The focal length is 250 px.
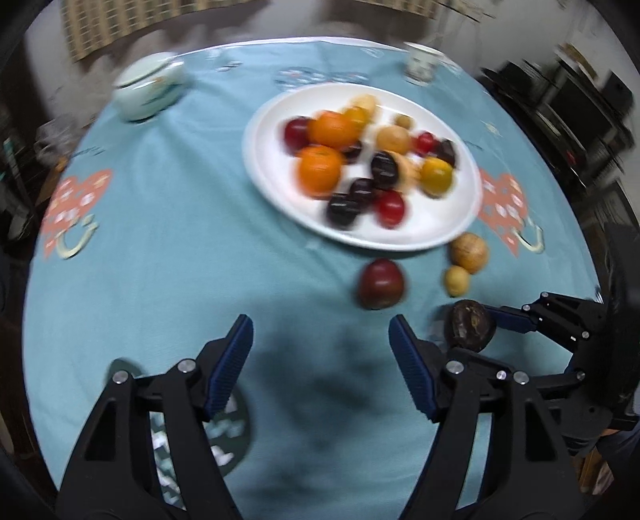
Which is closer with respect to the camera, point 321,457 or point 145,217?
point 321,457

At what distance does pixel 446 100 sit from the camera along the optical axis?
35.7 centimetres

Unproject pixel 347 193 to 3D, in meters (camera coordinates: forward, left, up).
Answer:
(0.210, -0.024, 0.053)

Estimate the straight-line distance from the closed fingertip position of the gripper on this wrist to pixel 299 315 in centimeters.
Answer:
5.7

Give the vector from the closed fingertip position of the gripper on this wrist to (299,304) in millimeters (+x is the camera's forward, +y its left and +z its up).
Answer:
(57, 15, -5)

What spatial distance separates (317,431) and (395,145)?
263mm

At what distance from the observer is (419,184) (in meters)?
0.240

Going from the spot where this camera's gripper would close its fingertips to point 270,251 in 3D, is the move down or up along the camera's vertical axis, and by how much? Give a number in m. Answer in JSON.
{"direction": "up", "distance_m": 0.037}

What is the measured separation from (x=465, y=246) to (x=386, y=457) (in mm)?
192

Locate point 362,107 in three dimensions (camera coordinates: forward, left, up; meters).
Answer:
(0.246, -0.049, 0.169)

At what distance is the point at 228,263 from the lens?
0.195 meters

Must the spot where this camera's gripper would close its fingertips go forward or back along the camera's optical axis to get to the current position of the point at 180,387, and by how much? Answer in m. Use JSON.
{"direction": "back", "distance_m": 0.070}

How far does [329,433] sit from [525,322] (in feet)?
0.569

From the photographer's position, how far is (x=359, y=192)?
204 millimetres

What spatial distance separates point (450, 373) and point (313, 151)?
0.629ft

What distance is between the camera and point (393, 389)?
16.6 centimetres

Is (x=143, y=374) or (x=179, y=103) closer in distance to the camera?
(x=143, y=374)

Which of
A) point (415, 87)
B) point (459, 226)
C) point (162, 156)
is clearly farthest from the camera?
point (415, 87)

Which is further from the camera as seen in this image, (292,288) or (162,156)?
(162,156)

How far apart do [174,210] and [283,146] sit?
131 mm

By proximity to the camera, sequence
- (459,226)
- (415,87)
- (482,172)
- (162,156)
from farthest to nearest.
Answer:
(415,87), (482,172), (162,156), (459,226)

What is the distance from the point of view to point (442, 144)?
0.751ft

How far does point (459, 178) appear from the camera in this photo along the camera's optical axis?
24.5cm

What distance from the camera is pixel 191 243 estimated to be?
0.199 m

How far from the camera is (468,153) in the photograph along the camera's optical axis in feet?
0.799

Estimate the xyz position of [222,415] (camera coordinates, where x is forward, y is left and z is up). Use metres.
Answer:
(0.144, 0.073, -0.121)

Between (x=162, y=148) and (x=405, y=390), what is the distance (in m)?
0.369
